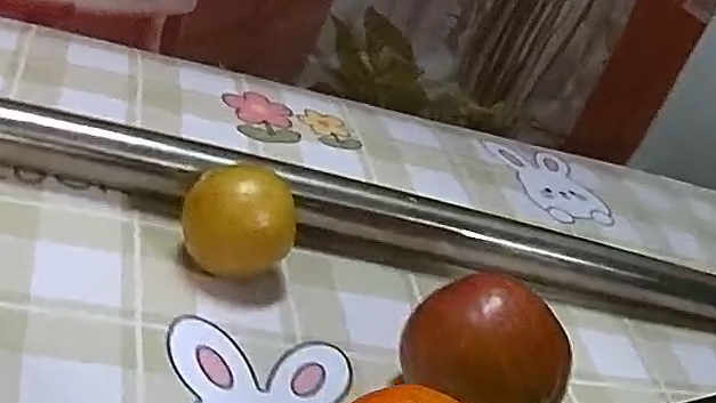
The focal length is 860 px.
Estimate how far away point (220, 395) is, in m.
0.302
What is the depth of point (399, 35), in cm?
73.7
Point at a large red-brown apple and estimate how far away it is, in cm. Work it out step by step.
Position in the image: (480, 338)
Opposite edges: (417, 306), (565, 385)
Size in the image = sqrt((565 - 417)^2 + (385 - 306)^2) = 168 px
Actual size: about 6.5 cm
Distance from the camera = focal length * actual size / size in the image = 860 * 6.5 / 168 = 33.3 cm
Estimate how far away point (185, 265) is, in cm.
34.5
